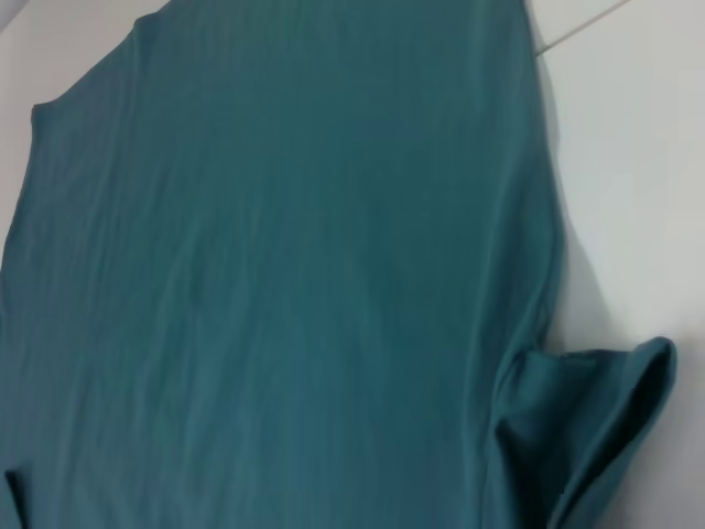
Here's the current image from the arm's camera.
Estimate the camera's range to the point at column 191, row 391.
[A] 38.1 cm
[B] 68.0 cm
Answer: [A] 38.1 cm
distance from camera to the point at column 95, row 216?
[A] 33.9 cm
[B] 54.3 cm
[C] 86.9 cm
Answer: [B] 54.3 cm
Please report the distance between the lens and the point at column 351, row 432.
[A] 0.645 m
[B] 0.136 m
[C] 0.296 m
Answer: [C] 0.296 m
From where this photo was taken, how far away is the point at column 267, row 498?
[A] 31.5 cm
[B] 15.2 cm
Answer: [A] 31.5 cm
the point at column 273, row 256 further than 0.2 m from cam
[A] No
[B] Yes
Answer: [B] Yes
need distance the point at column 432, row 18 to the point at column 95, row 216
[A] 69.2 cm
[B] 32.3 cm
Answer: [B] 32.3 cm
